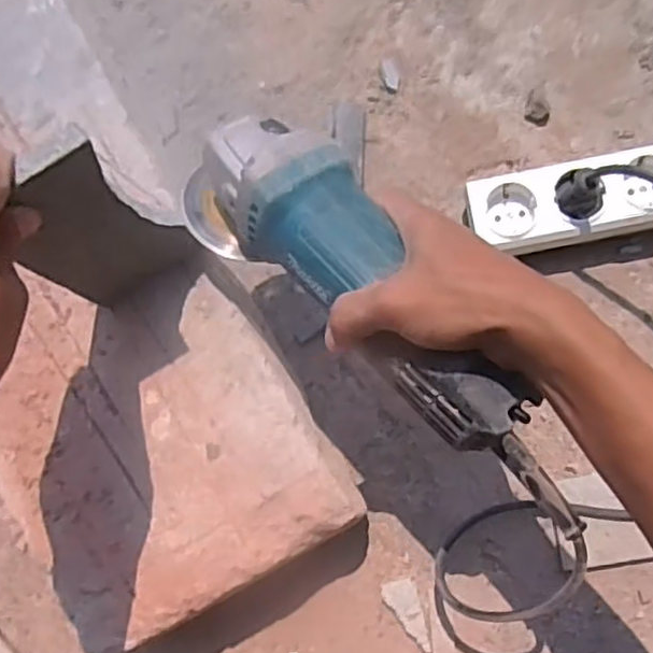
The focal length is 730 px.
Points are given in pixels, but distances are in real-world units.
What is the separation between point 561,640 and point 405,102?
45.5 cm

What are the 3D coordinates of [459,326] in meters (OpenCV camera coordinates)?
(0.064, 0.001, 0.340)

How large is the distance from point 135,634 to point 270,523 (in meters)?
0.115

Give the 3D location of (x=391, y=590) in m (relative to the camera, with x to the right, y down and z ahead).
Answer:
(0.050, 0.202, 0.532)

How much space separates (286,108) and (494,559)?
412mm

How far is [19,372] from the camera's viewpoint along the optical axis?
0.529 m

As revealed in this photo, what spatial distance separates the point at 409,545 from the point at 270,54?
0.429 metres

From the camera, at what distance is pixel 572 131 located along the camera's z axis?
1.969 ft

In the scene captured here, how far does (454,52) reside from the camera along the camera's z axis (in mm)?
635

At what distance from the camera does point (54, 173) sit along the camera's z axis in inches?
15.34

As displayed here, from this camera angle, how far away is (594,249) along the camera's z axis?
0.566 metres

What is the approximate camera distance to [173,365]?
0.510 m

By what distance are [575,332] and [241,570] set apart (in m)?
0.281

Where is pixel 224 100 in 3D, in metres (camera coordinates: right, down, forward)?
(-0.080, -0.184, 0.664)

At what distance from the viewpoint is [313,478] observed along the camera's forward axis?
0.473 m

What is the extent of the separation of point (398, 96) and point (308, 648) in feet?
1.498

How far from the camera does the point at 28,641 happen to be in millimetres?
597

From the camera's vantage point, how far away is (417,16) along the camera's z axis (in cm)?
64.7
